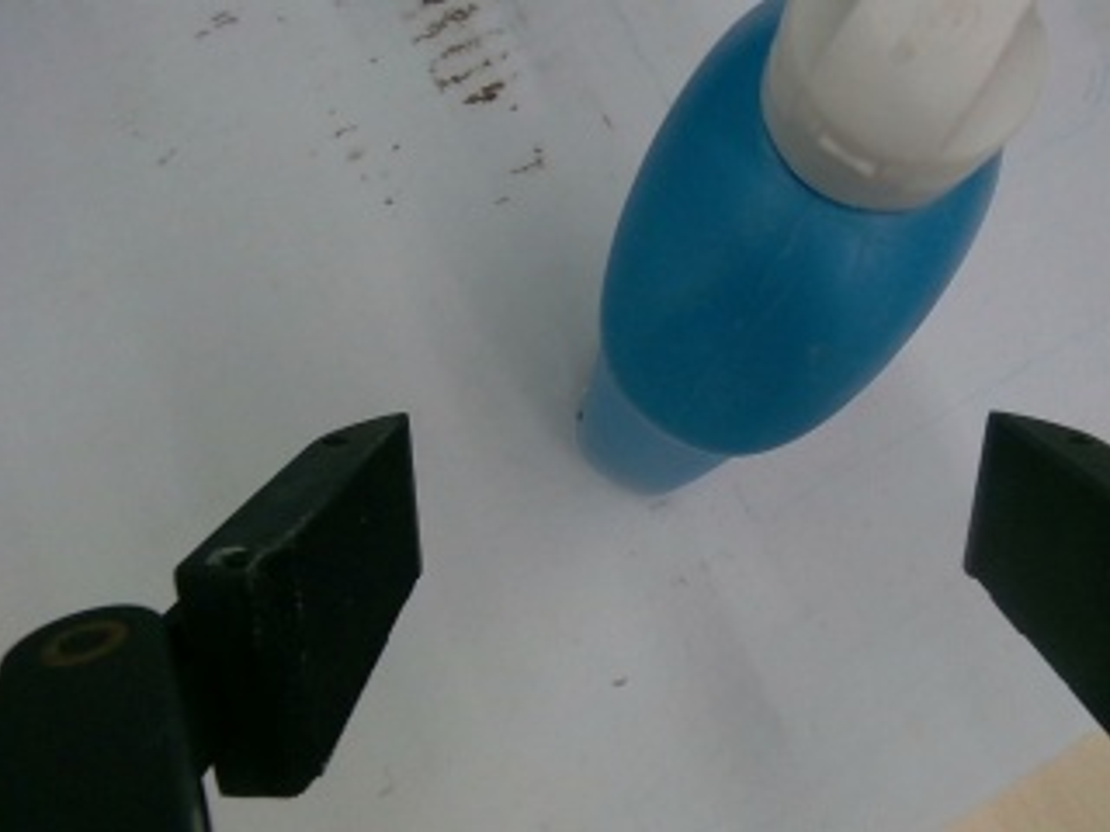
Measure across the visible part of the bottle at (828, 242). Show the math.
Actual span ≈ 4.8 cm
Edge pixels: (649, 153), (937, 297)
Span in the image = √((937 - 649)² + (297 - 153)²) = 322 px
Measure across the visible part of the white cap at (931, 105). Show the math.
Actual span ≈ 3.1 cm
Edge pixels: (764, 105), (1031, 105)
Span in the image = 1031 - 764 = 267 px
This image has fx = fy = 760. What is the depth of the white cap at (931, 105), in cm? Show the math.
Depth = focal length · actual span / span in the image = 760 · 3.1 / 267 = 8.8 cm
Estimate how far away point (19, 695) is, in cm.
5.6
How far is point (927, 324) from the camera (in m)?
0.284
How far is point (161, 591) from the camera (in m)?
0.249
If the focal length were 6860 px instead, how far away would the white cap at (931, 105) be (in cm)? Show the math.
Depth = focal length · actual span / span in the image = 6860 · 3.1 / 267 = 79.6 cm
